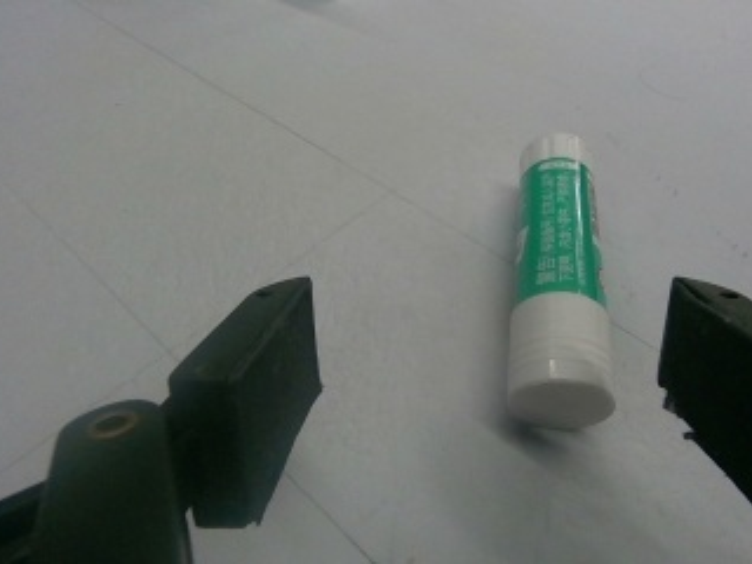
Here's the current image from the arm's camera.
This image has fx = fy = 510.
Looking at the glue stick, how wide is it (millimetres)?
Approx. 22 mm.
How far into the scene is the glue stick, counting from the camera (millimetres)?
Approx. 131 mm.
